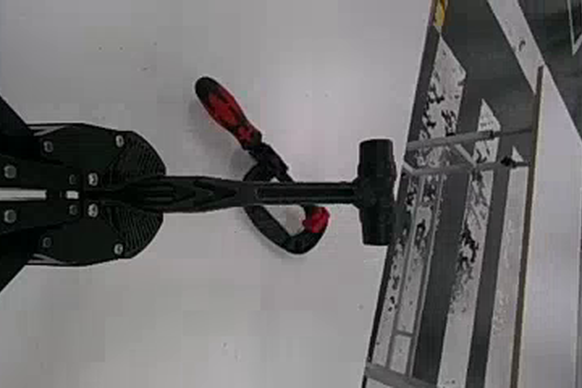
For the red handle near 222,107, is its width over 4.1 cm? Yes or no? no
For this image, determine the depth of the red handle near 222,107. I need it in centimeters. 29.9 cm
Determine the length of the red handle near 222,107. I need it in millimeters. 75 mm
